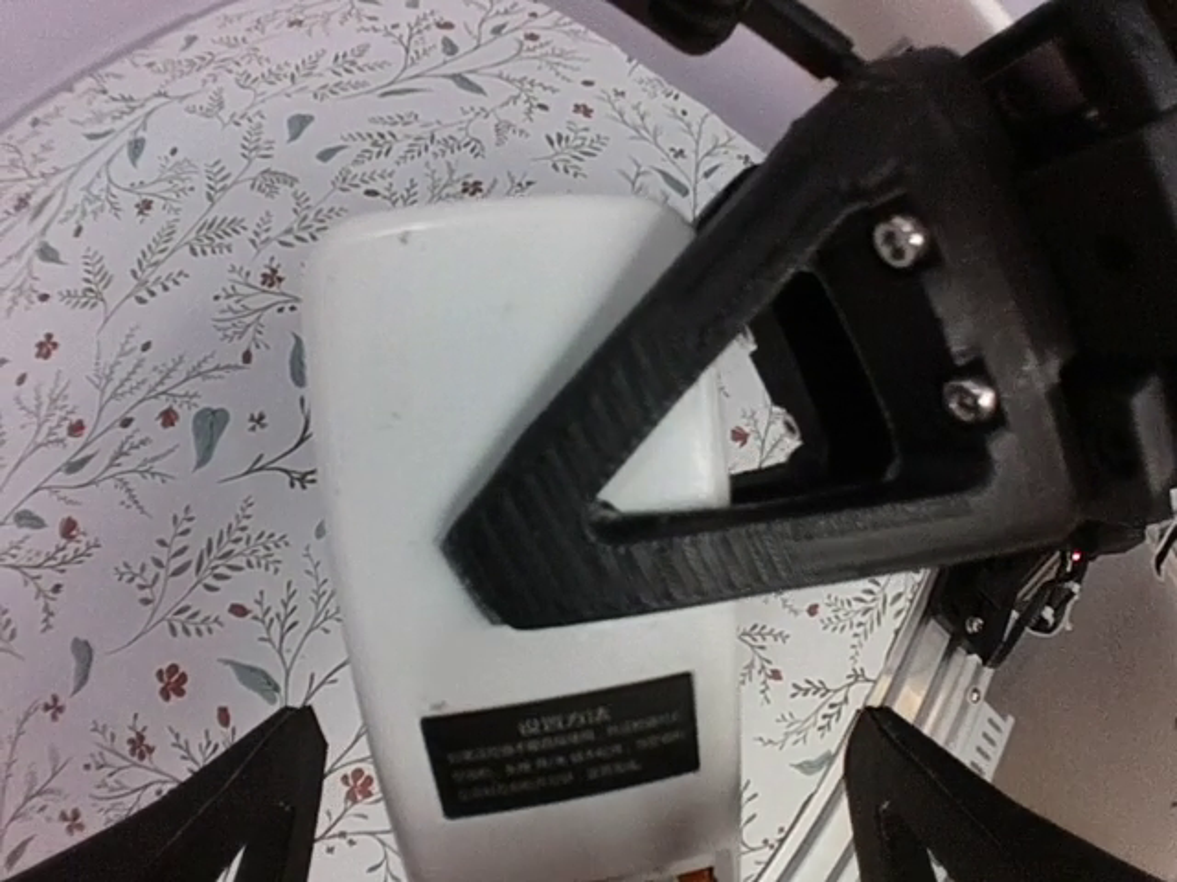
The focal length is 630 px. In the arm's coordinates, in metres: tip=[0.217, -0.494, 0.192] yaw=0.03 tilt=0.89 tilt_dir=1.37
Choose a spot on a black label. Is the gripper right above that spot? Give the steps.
Black label: at (561, 745)
Going straight down, the gripper lands at: (585, 756)
Error right in the image ≈ -0.009 m
Error up in the image ≈ 0.002 m
Image right, in the arm's axes = (cos(yaw), sin(yaw)) = (cos(0.03), sin(0.03)) = (1.000, 0.030)
Image up, in the arm's axes = (-sin(yaw), cos(yaw)) = (-0.030, 1.000)
Move = error right × image right + error up × image up = -0.009 × (1.000, 0.030) + 0.002 × (-0.030, 1.000) = (-0.009, 0.002) m
Target = tip + move = (0.217, -0.494) + (-0.009, 0.002) = (0.208, -0.492) m
Distance to move = √((-0.009)² + 0.002²) = 0.009 m
Lined up (within 0.02 m)? 0.009 < 0.02, so yes
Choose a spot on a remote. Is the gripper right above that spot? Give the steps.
Remote: at (458, 368)
Going straight down, the gripper lands at: (585, 756)
Error right in the image ≈ -0.027 m
Error up in the image ≈ 0.046 m
Image right, in the arm's axes = (cos(yaw), sin(yaw)) = (cos(0.03), sin(0.03)) = (1.000, 0.030)
Image up, in the arm's axes = (-sin(yaw), cos(yaw)) = (-0.030, 1.000)
Move = error right × image right + error up × image up = -0.027 × (1.000, 0.030) + 0.046 × (-0.030, 1.000) = (-0.028, 0.045) m
Target = tip + move = (0.217, -0.494) + (-0.028, 0.045) = (0.189, -0.449) m
Distance to move = √((-0.028)² + 0.045²) = 0.053 m
Lined up (within 0.02 m)? 0.053 ≥ 0.02, so no
